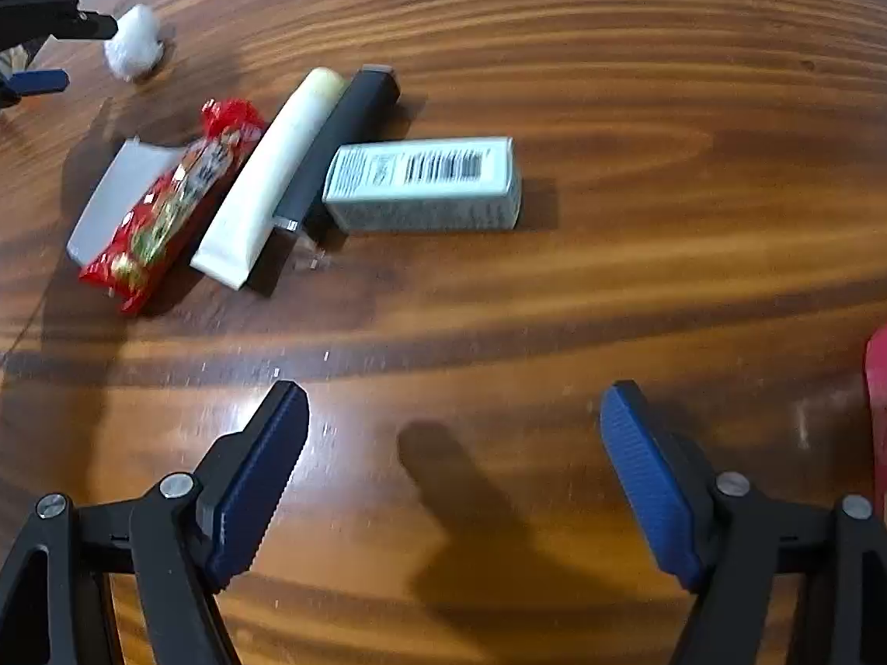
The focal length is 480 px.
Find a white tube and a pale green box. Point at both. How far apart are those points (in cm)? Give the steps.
White tube: pixel (273, 179), depth ≈ 17.9 cm
Pale green box: pixel (425, 183), depth ≈ 15.6 cm
Offset across the image ≈ 6.3 cm
Depth offset = 17.9 - 15.6 = 2.3 cm
Total distance = √(offset across the image² + depth offset²) = √(6.3² + 2.3²) = 6.7 cm
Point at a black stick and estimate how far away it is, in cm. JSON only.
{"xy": [342, 128], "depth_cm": 18.2}
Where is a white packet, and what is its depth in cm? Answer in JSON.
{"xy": [110, 199], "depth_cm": 19.9}
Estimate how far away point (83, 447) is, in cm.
16.1
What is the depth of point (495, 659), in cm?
10.8
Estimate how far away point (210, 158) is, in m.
0.187
